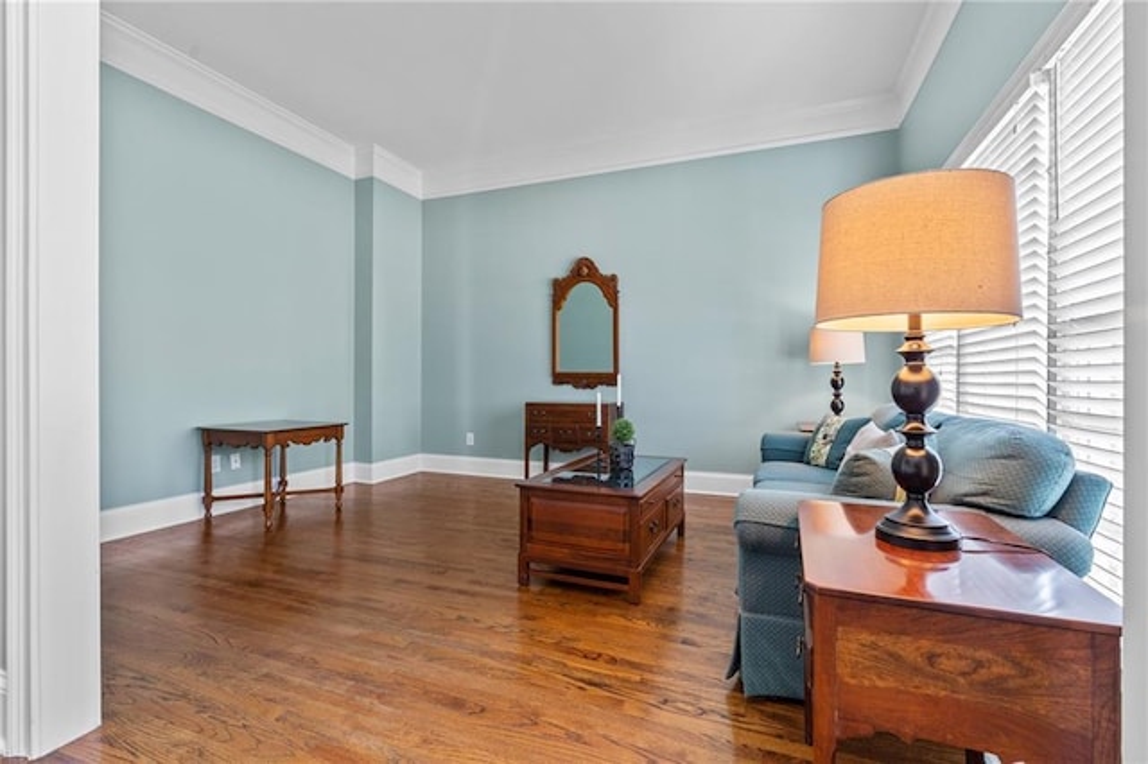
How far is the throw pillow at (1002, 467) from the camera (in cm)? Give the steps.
Edge pixels: (931, 440), (1076, 467)
True span ≈ 37.9 cm
Span in pixels = sqrt((1076 - 931)^2 + (467 - 440)^2) = 147 px
Focal length ≈ 540 px
Depth = focal length * true span / span in pixels = 540 * 37.9 / 147 = 139.2 cm
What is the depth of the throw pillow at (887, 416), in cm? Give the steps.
Edge pixels: (878, 407), (898, 427)
True span ≈ 14.2 cm
Span in pixels = sqrt((898 - 878)^2 + (427 - 407)^2) = 28 px
Depth = focal length * true span / span in pixels = 540 * 14.2 / 28 = 273.9 cm
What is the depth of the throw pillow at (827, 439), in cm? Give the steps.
Edge pixels: (834, 414), (812, 465)
True span ≈ 31.5 cm
Span in pixels = sqrt((834 - 812)^2 + (465 - 414)^2) = 56 px
Depth = focal length * true span / span in pixels = 540 * 31.5 / 56 = 303.8 cm
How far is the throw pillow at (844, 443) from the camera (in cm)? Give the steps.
Edge pixels: (859, 417), (825, 468)
True span ≈ 32.8 cm
Span in pixels = sqrt((859 - 825)^2 + (468 - 417)^2) = 61 px
Depth = focal length * true span / span in pixels = 540 * 32.8 / 61 = 290.4 cm
